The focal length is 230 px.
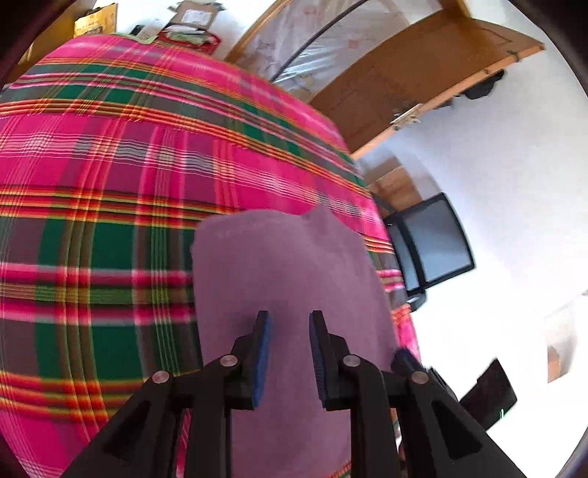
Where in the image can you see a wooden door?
(415, 81)

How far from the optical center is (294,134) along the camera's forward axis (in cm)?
37.8

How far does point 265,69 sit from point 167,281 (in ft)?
5.720

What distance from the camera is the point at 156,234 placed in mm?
154

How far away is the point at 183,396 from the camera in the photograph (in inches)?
2.41

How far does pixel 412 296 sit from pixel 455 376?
55.0 centimetres

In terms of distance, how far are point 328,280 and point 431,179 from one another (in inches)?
48.38

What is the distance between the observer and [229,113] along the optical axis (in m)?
0.275

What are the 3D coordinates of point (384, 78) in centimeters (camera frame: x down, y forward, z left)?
(-104.9, 92.3, -54.4)

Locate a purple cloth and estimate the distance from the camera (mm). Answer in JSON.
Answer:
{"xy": [286, 279], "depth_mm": 175}

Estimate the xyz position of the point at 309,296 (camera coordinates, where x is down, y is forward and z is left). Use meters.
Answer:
(0.032, 0.182, -0.015)

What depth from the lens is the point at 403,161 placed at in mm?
1177

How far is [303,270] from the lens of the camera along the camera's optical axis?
7.36 inches

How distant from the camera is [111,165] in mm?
138

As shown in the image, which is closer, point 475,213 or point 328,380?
point 328,380

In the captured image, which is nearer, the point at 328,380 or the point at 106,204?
the point at 328,380

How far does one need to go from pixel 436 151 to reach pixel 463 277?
2.388 ft

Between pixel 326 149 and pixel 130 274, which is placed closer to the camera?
pixel 130 274

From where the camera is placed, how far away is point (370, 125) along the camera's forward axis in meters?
0.887
